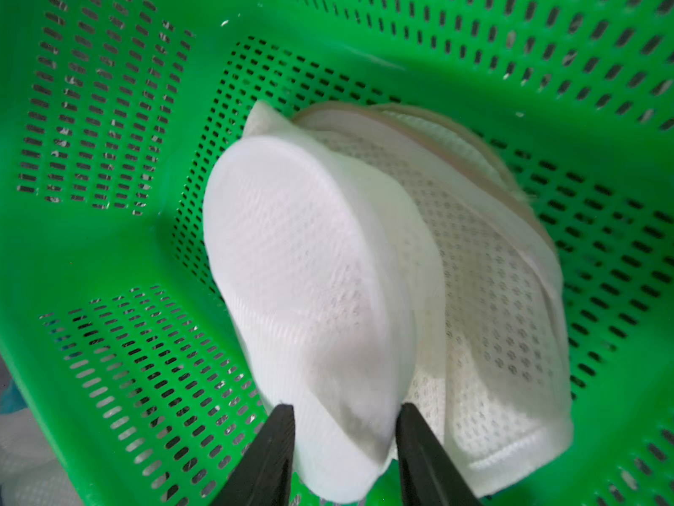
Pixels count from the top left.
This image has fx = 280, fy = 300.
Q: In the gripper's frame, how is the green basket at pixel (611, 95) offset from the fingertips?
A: Move the gripper 9.8 centimetres right, 9.1 centimetres up and 5.8 centimetres forward.
